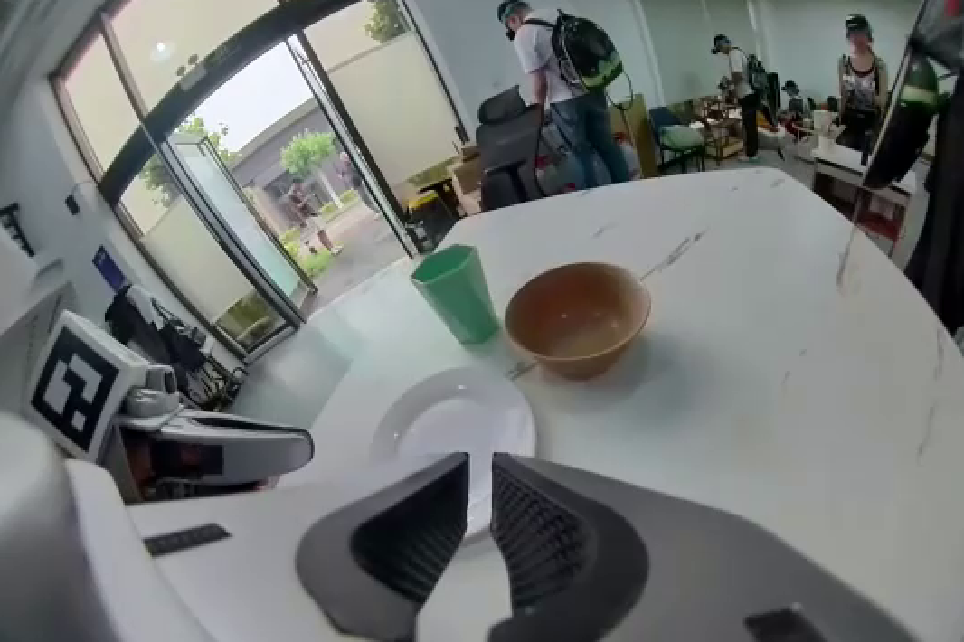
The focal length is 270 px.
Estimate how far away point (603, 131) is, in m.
1.511
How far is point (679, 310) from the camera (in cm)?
22.5
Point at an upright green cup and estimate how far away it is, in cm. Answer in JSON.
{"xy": [454, 295], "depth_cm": 25.0}
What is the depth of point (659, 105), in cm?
234.8
